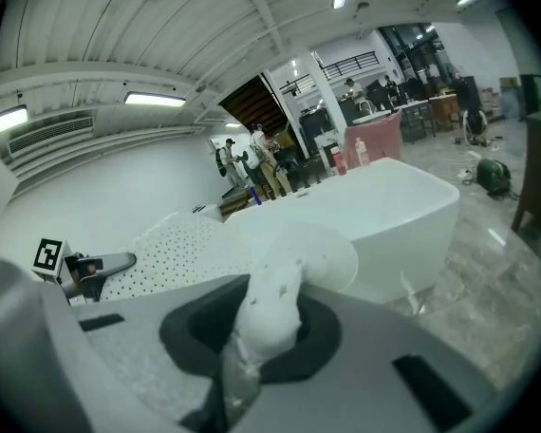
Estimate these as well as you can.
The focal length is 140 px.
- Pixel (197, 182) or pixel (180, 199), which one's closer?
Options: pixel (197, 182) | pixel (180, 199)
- pixel (180, 199)
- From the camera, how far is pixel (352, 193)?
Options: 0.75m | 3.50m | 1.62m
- 0.75m
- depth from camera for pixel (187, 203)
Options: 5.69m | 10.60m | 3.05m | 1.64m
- 3.05m
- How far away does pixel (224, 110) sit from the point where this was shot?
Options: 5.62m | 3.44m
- 3.44m
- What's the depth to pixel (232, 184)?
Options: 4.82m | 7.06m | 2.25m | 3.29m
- 4.82m
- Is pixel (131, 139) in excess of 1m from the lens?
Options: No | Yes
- Yes
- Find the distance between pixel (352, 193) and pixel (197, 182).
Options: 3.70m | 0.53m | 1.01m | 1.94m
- 3.70m
